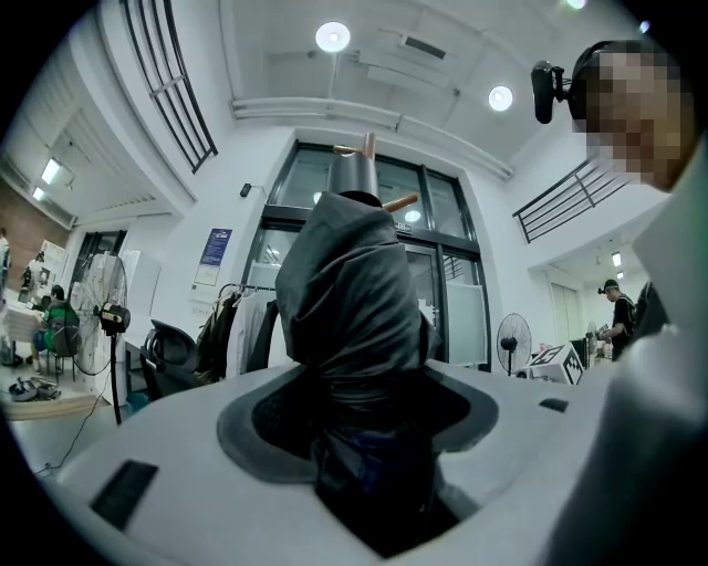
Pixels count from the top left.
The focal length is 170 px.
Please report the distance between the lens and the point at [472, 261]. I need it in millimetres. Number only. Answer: 2582
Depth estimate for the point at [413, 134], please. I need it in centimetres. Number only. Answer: 247.5
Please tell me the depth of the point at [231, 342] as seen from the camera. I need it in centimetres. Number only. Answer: 106.2
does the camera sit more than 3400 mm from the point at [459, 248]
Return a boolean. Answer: false
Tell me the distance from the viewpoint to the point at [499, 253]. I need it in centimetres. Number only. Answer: 227.9
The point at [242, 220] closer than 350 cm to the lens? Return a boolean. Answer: true
